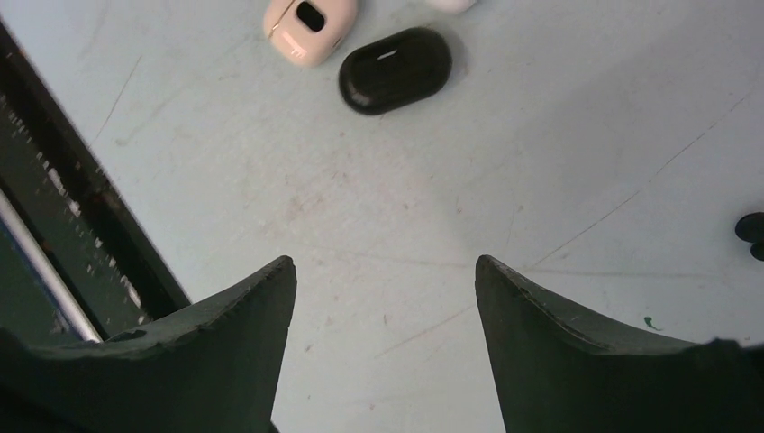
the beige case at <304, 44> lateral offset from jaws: Left: 4.6 cm
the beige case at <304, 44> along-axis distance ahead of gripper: 13.8 cm
